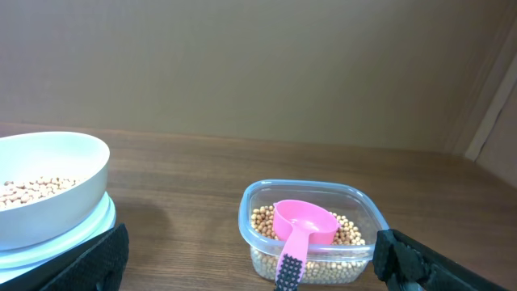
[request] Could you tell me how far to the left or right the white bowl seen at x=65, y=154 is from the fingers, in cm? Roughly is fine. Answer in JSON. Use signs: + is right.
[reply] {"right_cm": -26}
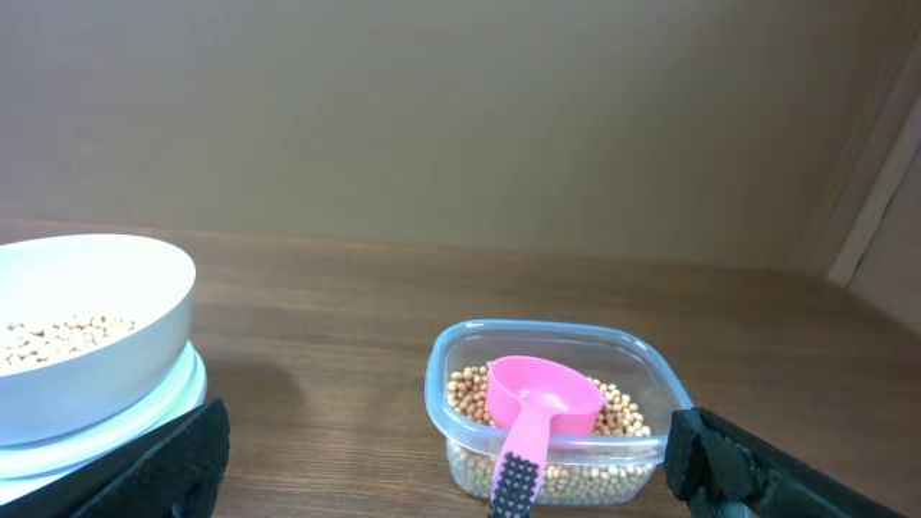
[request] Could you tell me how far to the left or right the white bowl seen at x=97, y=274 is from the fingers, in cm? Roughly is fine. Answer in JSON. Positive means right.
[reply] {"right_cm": -27}
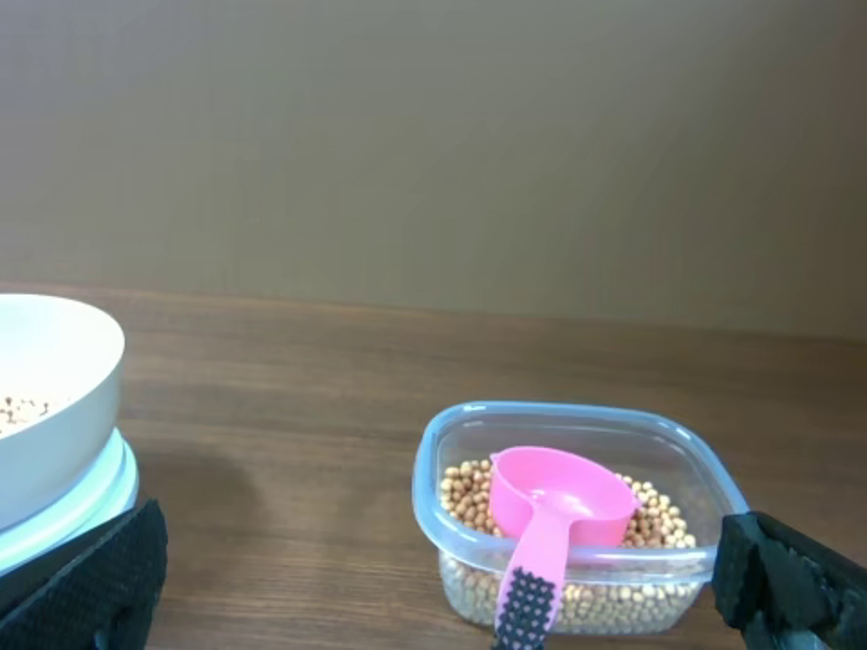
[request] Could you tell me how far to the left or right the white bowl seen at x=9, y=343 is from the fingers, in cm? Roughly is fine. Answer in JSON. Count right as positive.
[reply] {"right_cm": -27}
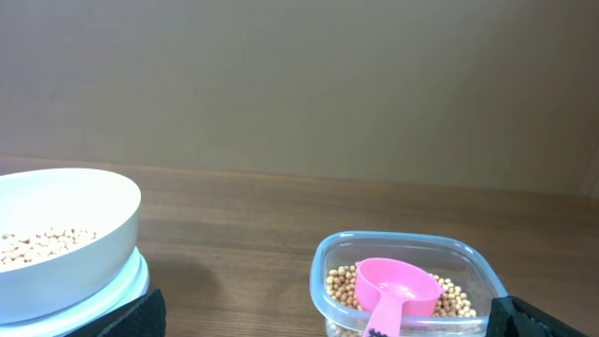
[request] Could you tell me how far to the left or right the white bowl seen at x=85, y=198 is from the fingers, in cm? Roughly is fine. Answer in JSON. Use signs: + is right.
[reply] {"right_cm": -26}
